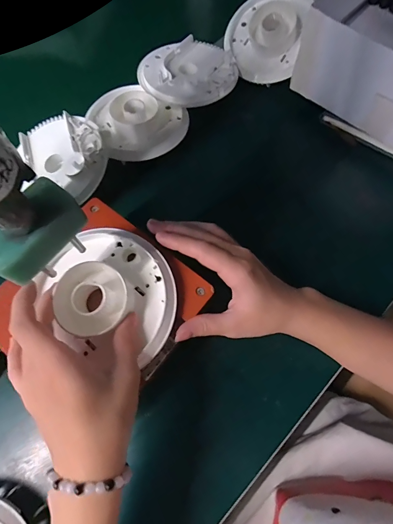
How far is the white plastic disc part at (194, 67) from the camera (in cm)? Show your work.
Edge pixels: (137, 72), (238, 72)
Actual span ≈ 12.9 cm
Apparent span = 238 - 137 = 101 px
Focal length ≈ 320 px
Distance = focal length · actual span / apparent span = 320 · 12.9 / 101 = 40.9 cm
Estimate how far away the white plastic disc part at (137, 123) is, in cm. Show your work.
Edge pixels: (85, 117), (189, 118)
Actual span ≈ 12.5 cm
Apparent span = √((189 - 85)² + (118 - 117)²) = 104 px
Distance = focal length · actual span / apparent span = 320 · 12.5 / 104 = 38.5 cm
